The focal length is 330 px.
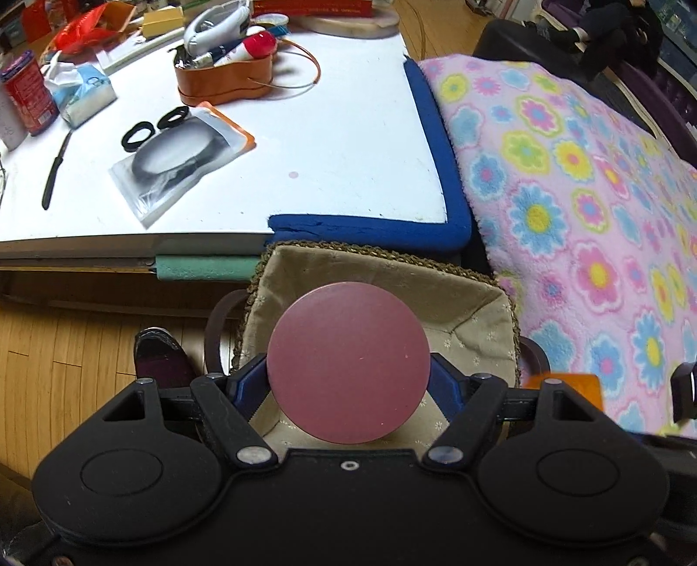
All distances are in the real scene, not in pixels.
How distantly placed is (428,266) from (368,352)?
16.4 centimetres

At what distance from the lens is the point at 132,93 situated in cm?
36.0

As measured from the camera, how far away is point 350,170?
34.6 centimetres

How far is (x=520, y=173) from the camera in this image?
0.969 ft

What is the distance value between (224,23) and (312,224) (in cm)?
32.2

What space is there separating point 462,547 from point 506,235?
1.013ft

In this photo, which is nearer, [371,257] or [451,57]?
[371,257]

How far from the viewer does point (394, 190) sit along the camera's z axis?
0.344 metres

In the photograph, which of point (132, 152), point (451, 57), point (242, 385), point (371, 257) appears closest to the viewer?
point (242, 385)

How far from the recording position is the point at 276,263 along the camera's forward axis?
257 millimetres

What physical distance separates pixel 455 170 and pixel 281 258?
9.36 inches

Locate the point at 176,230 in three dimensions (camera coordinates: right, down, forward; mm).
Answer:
(-176, -55, 289)

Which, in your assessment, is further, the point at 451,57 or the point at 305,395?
the point at 451,57

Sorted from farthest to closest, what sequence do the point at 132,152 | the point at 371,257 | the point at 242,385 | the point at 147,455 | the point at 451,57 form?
the point at 451,57 → the point at 132,152 → the point at 371,257 → the point at 242,385 → the point at 147,455

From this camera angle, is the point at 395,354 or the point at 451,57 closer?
the point at 395,354

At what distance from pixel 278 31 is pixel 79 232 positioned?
0.366 meters

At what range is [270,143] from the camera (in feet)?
1.137

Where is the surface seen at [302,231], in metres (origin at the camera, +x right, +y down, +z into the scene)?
(-0.046, -0.050, 0.300)

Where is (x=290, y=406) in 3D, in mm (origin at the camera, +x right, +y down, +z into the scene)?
(-24, 48, 120)

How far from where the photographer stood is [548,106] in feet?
1.093

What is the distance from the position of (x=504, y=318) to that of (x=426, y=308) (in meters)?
0.078

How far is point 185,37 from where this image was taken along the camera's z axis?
29.7 centimetres

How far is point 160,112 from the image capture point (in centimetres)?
34.7
